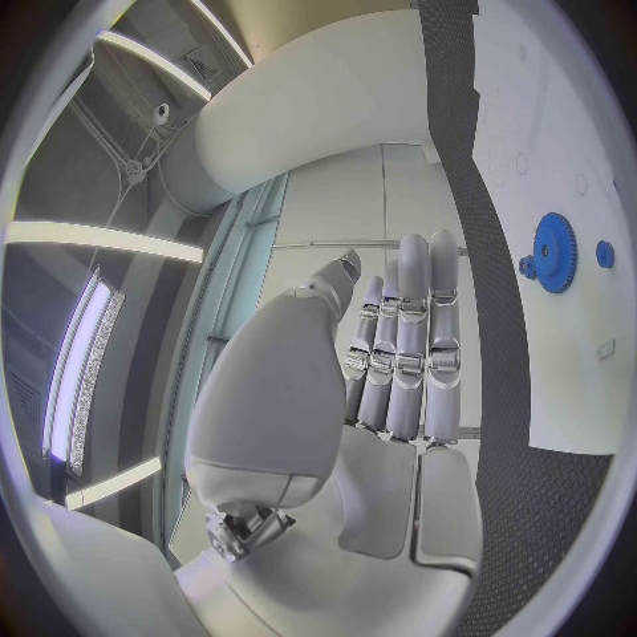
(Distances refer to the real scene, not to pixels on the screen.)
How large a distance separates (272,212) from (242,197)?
51.1cm

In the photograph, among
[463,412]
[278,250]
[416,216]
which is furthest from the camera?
[278,250]

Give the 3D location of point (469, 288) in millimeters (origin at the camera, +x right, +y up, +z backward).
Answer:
(961, 164, -947)

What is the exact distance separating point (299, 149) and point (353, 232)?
0.644 meters

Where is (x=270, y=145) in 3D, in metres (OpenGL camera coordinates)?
(-0.380, 1.034, -1.077)

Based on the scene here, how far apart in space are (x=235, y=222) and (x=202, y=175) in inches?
29.10

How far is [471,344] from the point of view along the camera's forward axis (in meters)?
0.878

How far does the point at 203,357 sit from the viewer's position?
181.6 cm

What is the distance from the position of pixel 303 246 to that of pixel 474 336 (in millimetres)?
1339

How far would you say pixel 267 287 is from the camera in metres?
1.458

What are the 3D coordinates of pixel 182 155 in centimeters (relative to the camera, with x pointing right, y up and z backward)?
(-126.4, 119.6, -110.2)

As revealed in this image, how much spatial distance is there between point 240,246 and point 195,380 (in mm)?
1415

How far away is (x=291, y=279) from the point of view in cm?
138.5

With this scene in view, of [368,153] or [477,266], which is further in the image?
[368,153]

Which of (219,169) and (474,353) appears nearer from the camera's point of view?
(474,353)

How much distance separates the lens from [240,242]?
7.030ft

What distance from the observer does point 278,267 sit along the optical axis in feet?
4.834

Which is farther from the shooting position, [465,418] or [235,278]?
[235,278]

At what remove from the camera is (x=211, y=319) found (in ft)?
6.225

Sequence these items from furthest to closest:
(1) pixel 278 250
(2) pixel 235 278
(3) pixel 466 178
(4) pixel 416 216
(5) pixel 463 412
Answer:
(2) pixel 235 278 → (1) pixel 278 250 → (4) pixel 416 216 → (5) pixel 463 412 → (3) pixel 466 178

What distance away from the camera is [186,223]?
1703 millimetres

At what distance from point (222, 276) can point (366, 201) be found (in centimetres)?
172.9

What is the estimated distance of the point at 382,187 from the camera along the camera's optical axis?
1.280m
